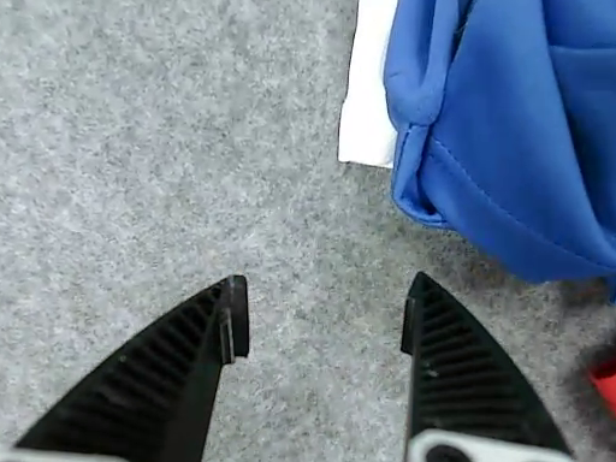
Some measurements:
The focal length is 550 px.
Is pixel (54,214) in excess of 0.1 m from the lens?

yes

How far away does pixel (529,201) sit from the point where this was shot (metres)? Leave out the unit.

0.133

What's the camera's distance to pixel (292,375) (metres)? Leave out the unit.

0.201

How far does the camera sit from pixel (229,433) (metres)? Leave out the unit.

0.207

